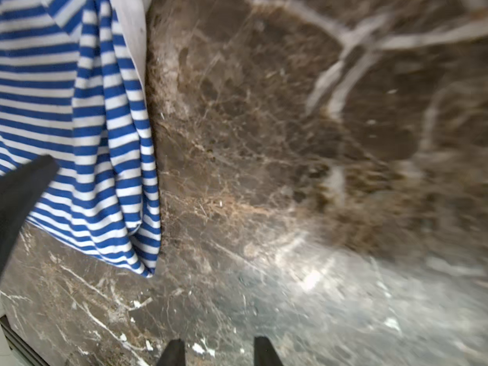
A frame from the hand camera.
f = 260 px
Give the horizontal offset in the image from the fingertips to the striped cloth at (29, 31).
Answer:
From here, 4.5 in to the left.
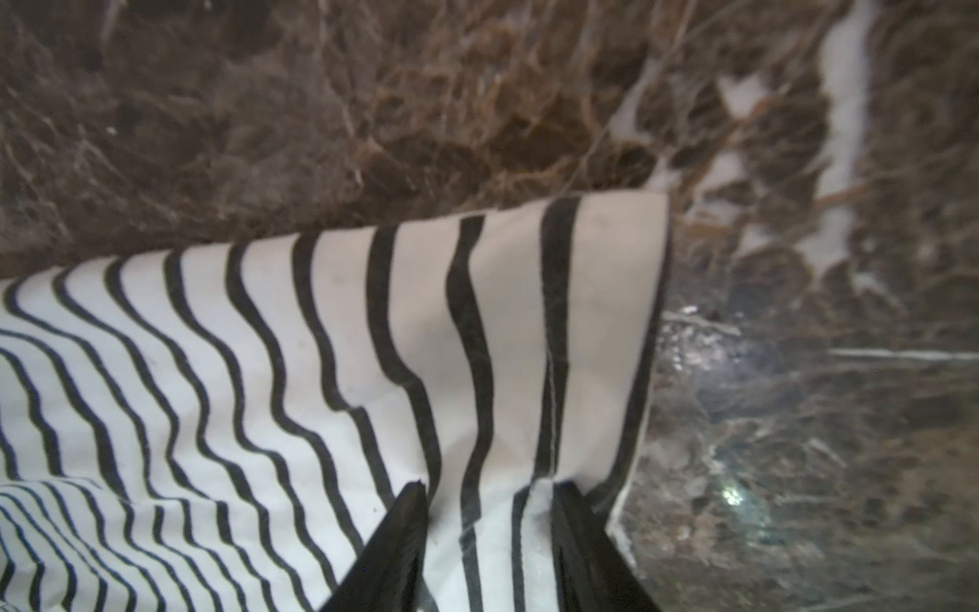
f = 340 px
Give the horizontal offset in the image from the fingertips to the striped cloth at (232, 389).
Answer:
From here, 2.9 in to the left.
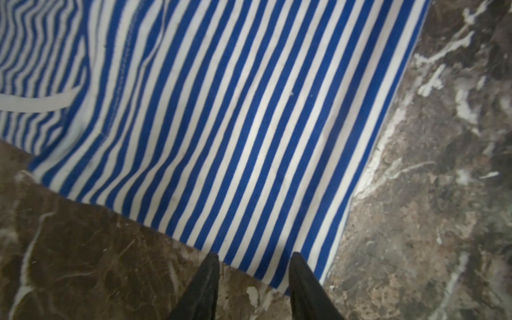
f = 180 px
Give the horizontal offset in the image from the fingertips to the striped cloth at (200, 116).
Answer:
From here, 1.4 in to the left.
